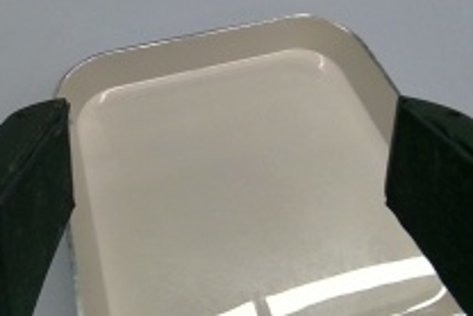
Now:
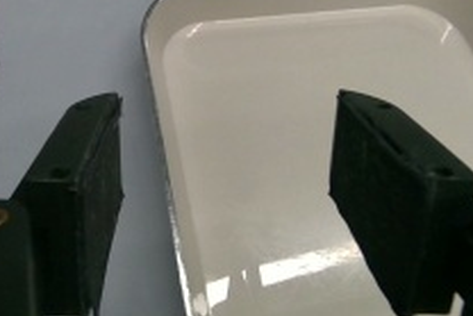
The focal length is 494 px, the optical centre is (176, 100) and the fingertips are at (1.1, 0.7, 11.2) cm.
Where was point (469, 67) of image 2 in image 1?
[346, 96]
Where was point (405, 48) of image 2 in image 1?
[291, 87]
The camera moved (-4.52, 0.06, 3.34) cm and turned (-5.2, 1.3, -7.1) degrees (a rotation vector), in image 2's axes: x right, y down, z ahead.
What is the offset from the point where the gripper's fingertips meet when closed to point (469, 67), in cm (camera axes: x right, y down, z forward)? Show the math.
In image 1: (346, 96)
Lens distortion: small
Corrected for the turn = (346, 96) rotated by (5.2, -1.3, 7.1) degrees = (336, 72)
Shift in x = 336 - 469 = -133 px
Pixels from centre = 336 - 176 = 160 px
Depth = (focal length * move right - pixels from centre * move ahead) / shift = (494 * (-4.52) - 160 * 3.34) / (-133) = (-2232.88 - 534.4) / (-133) = -2767.28 / (-133) = 20.8 cm
Right of the camera ≈ 12.5 cm
Down from the camera ≈ -1.4 cm
From the fingertips = (right, down, depth) - fingertips = (12.5, -1.4, 20.8) - (1.1, 0.7, 11.2) = (11.4, -2.1, 9.6) cm
Between the fingers? no
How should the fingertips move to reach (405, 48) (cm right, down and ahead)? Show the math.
In image 1: (291, 87)
Lens distortion: small
Corrected for the turn = (291, 87) rotated by (5.2, -1.3, 7.1) degrees = (283, 56)
Shift in x = 283 - 405 = -122 px
Pixels from centre = 283 - 176 = 107 px
Depth = (focal length * move right - pixels from centre * move ahead) / shift = (494 * (-4.52) - 107 * 3.34) / (-122) = (-2232.88 - 357.38) / (-122) = -2590.26 / (-122) = 21.2 cm
Right of the camera = (x - centre x) * depth / focal length = (405 - 176) * 21.2 / 494 = 9.8 cm
Down from the camera = (y - centre y) * depth / focal length = (48 - 100) * 21.2 / 494 = -2.2 cm
From the fingertips = (right, down, depth) - fingertips = (9.8, -2.2, 21.2) - (1.1, 0.7, 11.2) = (8.7, -2.9, 10.0) cm
Between the fingers? no
